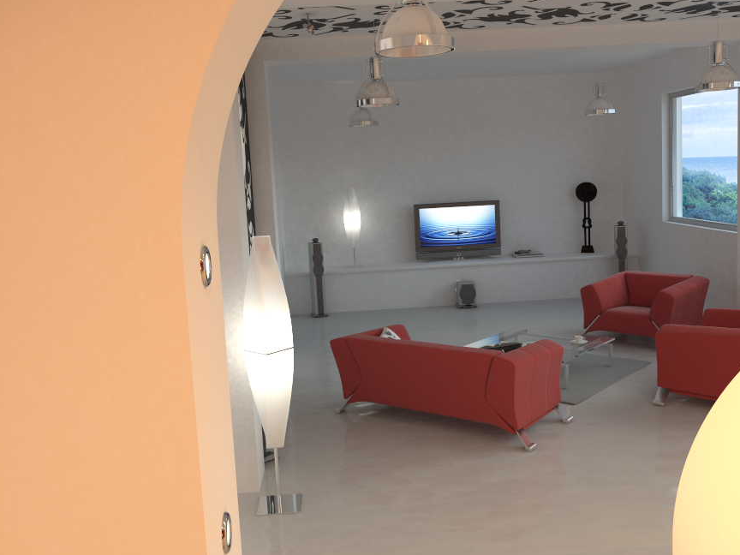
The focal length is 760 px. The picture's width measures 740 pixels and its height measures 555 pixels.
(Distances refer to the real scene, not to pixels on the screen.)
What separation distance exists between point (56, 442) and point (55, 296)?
0.32m

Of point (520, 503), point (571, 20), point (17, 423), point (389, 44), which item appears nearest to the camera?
point (17, 423)

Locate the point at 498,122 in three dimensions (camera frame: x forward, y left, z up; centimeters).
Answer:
(1203, -205, 248)

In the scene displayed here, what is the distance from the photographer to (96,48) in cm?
157

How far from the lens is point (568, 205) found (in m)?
12.3

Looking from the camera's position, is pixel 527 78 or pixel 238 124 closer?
pixel 238 124

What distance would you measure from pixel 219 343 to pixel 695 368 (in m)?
5.41

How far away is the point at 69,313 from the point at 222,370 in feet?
1.75

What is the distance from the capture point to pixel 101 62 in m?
1.58

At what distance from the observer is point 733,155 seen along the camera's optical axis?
29.7ft

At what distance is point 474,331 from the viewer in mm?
9860

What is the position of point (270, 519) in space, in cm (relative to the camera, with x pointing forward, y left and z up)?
(485, 63, -153)

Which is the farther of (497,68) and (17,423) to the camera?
(497,68)

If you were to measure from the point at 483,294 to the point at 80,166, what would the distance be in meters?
10.5

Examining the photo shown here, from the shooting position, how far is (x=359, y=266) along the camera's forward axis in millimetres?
11873

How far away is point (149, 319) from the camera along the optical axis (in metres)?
1.66

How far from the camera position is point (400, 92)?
1190 centimetres

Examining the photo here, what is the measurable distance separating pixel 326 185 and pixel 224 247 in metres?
7.13

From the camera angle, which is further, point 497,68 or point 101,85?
point 497,68

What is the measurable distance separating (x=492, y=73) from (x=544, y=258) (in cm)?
294

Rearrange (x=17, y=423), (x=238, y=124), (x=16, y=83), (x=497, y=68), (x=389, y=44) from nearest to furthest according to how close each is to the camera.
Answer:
(x=16, y=83) → (x=17, y=423) → (x=389, y=44) → (x=238, y=124) → (x=497, y=68)

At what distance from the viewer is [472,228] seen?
12.0 meters

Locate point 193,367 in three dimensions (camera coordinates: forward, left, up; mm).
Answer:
(1699, 392, -201)
